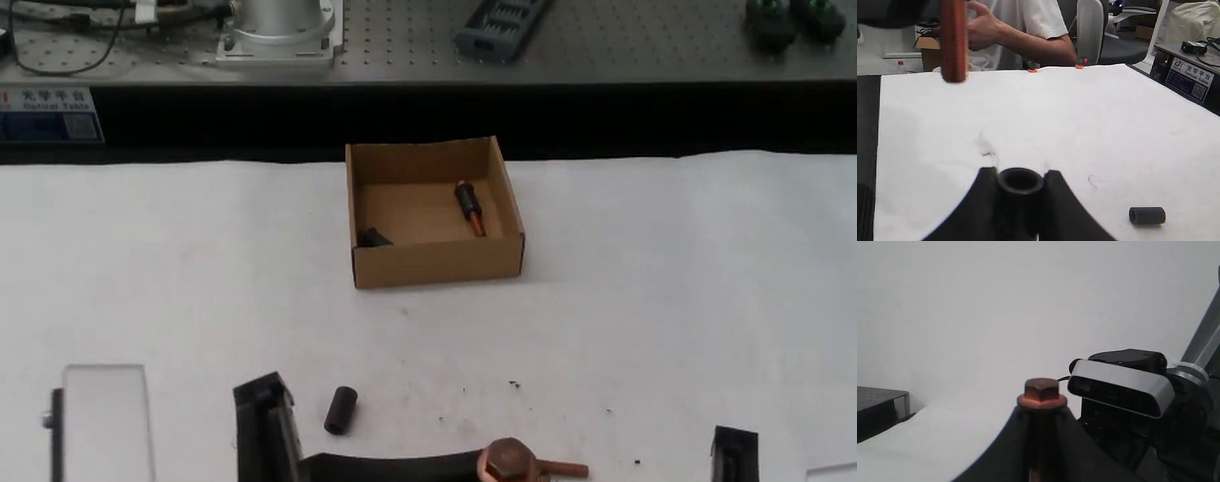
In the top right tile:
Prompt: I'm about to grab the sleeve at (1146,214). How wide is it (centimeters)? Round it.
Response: 2 cm

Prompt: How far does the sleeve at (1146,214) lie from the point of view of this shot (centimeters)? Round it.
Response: 33 cm

